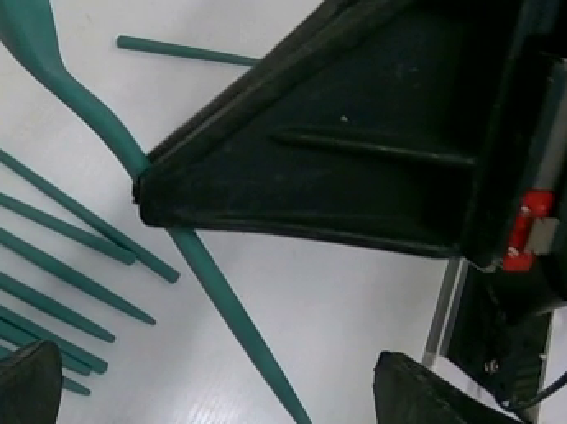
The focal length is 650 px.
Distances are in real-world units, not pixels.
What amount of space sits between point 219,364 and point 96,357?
81 millimetres

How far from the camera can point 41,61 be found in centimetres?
13.4

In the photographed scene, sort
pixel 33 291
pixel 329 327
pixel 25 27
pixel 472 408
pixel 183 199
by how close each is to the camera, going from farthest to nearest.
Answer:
pixel 329 327 → pixel 33 291 → pixel 183 199 → pixel 25 27 → pixel 472 408

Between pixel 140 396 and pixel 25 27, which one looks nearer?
pixel 25 27

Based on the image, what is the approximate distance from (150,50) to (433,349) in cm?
30.9

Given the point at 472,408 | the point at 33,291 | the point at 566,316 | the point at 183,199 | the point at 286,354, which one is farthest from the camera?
the point at 566,316

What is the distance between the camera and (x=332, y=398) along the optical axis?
1.422 ft

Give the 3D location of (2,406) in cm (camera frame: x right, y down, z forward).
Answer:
(-5.0, 3.4, 10.9)

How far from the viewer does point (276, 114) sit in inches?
6.04

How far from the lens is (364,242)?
0.538ft

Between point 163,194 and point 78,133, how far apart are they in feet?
0.88

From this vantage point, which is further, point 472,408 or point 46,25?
point 46,25

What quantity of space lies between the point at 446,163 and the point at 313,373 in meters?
0.30

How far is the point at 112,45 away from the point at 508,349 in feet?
1.29

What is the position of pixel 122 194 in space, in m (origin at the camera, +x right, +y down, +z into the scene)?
(-0.100, -0.010, 0.400)

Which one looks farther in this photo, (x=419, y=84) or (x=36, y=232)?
(x=36, y=232)

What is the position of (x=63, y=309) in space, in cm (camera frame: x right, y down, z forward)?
(-12.1, 5.3, 34.4)

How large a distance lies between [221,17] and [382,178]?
1.264 ft

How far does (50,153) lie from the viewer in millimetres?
382

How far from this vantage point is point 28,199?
362 mm

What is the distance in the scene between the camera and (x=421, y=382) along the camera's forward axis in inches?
4.56

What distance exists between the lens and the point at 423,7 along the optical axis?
15.1 centimetres

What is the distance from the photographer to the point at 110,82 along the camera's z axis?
16.88 inches
